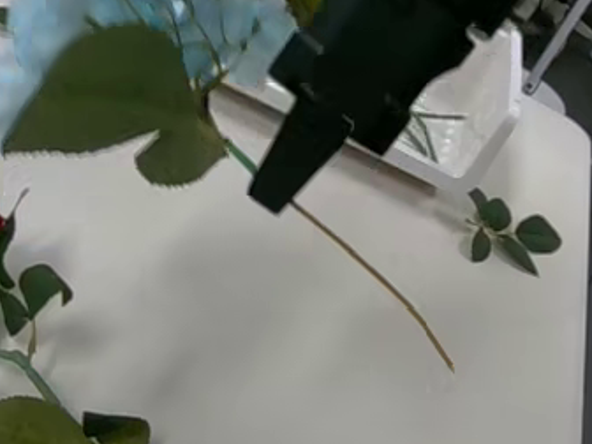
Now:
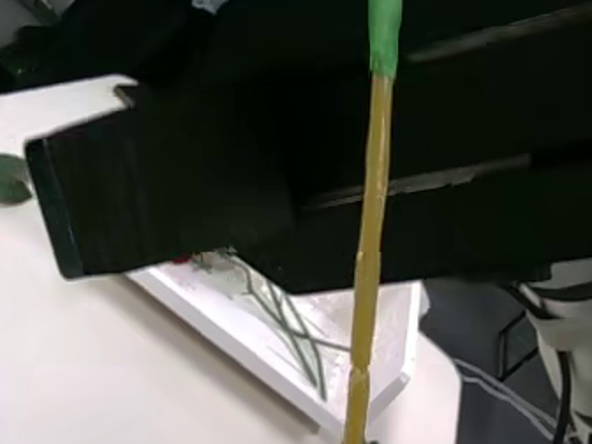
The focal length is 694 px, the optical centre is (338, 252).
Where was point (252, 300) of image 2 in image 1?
hidden
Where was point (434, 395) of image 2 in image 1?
[560, 155]
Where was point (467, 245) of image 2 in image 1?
moved
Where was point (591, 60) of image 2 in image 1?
out of view
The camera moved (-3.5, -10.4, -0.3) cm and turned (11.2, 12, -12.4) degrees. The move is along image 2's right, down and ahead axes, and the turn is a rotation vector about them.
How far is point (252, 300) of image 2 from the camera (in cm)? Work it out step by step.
Same point in image 1: hidden, so can't triangulate
Depth ~ 84.6 cm
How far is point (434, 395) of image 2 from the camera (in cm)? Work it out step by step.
Same point in image 1: (560, 155)
Lens distortion: small
With the camera's turn undone = (560, 155) rotated by (-11.2, -12, 12.4) degrees = (408, 324)
Parallax in y = 324 - 395 = -71 px
Pixels from centre = 324 - 252 = 72 px
Depth = (focal length * move down - pixels from centre * move ahead) / parallax = (694 * (-10.4) - 72 * (-0.3)) / (-71) = (-7217.6 - (-21.6)) / (-71) = -7196 / (-71) = 101.4 cm
